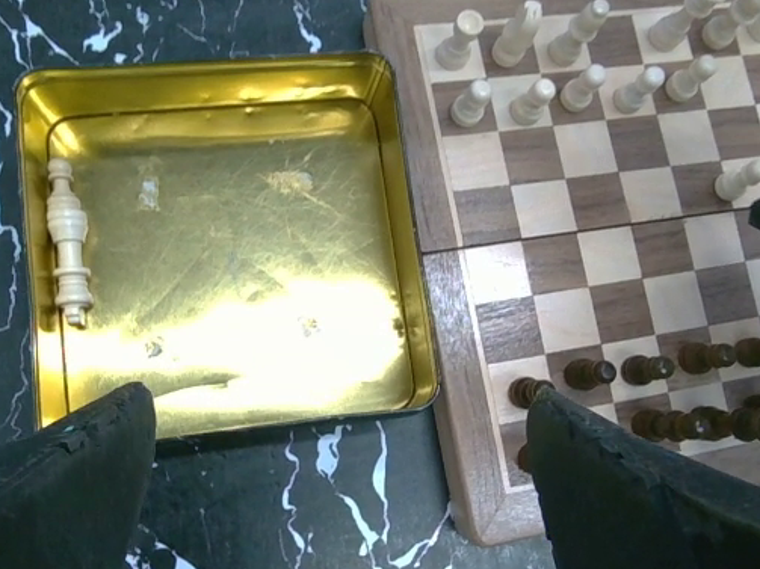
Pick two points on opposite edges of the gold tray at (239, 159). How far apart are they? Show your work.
Physical size ≈ 17.2 cm
Edges: (214, 63), (239, 427)
Size in pixels = √((239 − 214)² + (427 − 63)²) = 365 px
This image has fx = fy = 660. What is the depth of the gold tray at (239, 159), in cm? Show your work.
Depth = focal length × physical size ÷ size in pixels = 660 × 17.2 ÷ 365 = 31.1 cm
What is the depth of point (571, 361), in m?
0.323
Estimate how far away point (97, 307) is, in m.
0.317
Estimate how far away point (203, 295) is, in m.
0.326
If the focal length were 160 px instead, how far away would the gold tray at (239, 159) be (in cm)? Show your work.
Depth = focal length × physical size ÷ size in pixels = 160 × 17.2 ÷ 365 = 7.5 cm
